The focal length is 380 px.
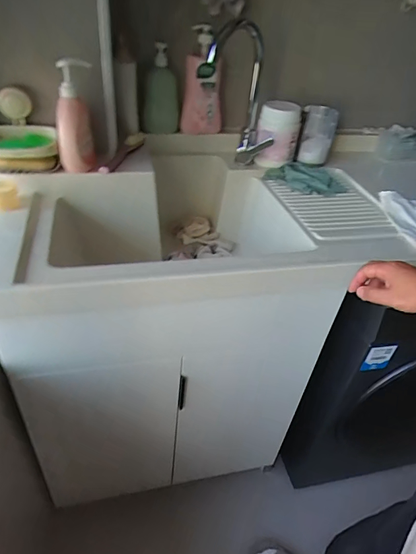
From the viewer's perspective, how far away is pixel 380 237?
82.1cm

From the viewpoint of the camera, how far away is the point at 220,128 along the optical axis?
115.3 centimetres

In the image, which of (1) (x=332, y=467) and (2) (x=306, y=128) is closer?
(2) (x=306, y=128)

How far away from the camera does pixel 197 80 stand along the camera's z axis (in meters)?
1.08

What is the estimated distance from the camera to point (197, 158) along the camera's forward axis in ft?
3.51

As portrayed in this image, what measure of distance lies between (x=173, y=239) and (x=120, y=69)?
484 mm

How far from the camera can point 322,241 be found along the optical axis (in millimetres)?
796

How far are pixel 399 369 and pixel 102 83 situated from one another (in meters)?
0.94

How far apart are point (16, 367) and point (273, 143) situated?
0.79 m

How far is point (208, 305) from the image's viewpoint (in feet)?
2.39

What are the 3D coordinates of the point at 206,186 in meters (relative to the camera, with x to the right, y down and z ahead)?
(-0.005, -0.260, 1.103)

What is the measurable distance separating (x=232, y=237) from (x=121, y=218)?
1.185 ft

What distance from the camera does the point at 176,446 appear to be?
106.1cm

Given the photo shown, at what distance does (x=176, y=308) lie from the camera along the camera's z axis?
2.345ft

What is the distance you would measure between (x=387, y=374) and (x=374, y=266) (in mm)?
470

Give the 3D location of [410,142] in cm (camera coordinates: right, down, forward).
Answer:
(61.3, -40.7, 116.4)

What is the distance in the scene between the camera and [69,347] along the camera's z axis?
73.1 cm

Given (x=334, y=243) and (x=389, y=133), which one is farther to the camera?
(x=389, y=133)

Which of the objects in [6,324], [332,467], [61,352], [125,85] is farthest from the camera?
[332,467]

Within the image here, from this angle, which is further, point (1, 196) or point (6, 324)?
point (1, 196)

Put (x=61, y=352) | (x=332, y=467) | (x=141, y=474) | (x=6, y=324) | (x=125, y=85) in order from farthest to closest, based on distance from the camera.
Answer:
(x=332, y=467), (x=141, y=474), (x=125, y=85), (x=61, y=352), (x=6, y=324)

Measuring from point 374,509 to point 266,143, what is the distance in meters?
1.28

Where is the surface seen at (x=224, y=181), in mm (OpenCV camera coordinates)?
(48, -272, 1089)
